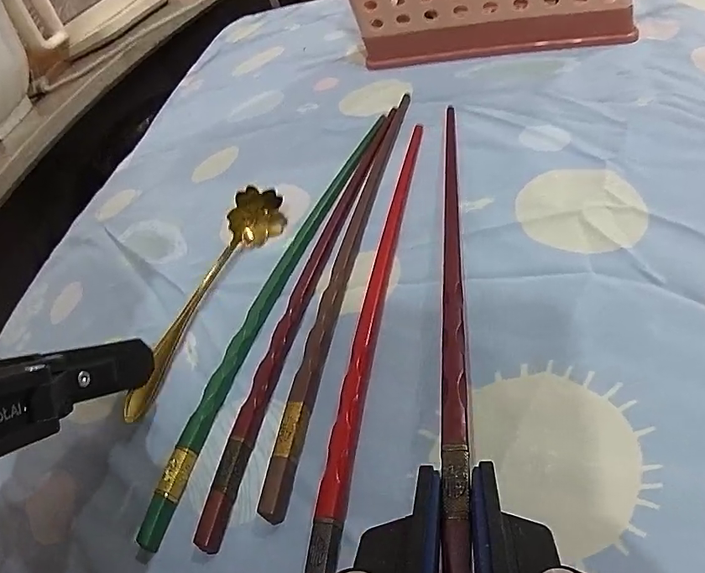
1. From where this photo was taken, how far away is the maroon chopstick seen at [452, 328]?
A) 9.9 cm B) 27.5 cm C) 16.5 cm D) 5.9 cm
C)
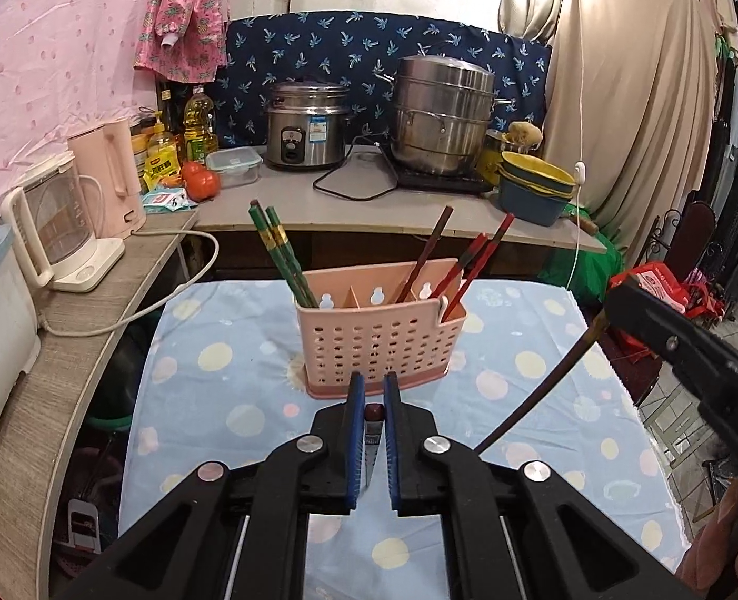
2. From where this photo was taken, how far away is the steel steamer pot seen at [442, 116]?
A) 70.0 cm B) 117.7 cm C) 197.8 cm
A)
